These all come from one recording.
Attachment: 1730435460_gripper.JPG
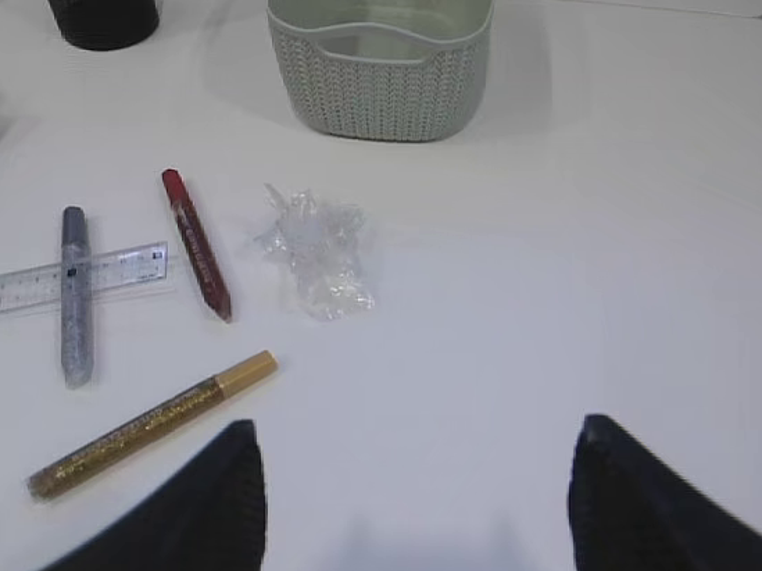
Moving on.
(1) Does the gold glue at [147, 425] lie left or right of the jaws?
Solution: Left.
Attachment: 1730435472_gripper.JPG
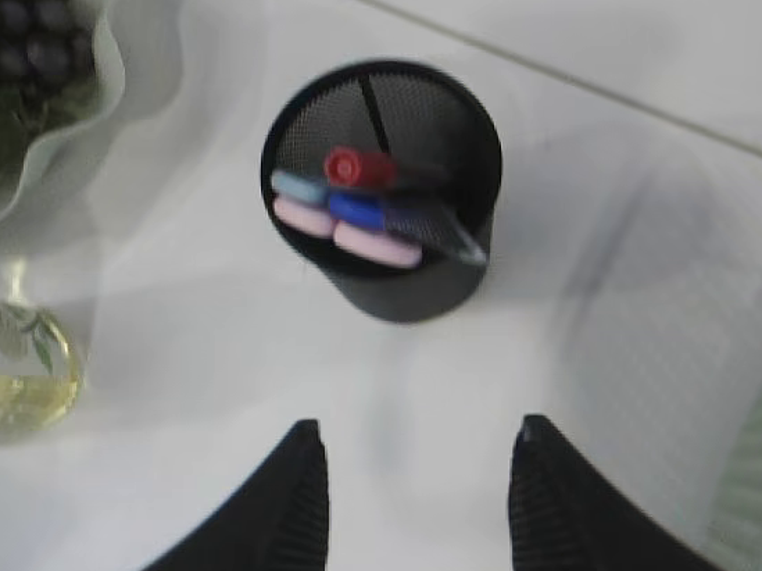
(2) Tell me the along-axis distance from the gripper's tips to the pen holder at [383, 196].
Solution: About 0.111m.
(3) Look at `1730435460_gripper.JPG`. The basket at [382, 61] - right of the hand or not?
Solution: No.
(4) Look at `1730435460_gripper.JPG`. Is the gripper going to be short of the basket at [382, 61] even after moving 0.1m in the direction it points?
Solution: Yes.
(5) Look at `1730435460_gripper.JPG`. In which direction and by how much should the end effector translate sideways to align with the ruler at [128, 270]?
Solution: Left: 0.162m.
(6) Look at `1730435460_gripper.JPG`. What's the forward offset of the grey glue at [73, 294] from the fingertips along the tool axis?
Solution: About 0.262m.
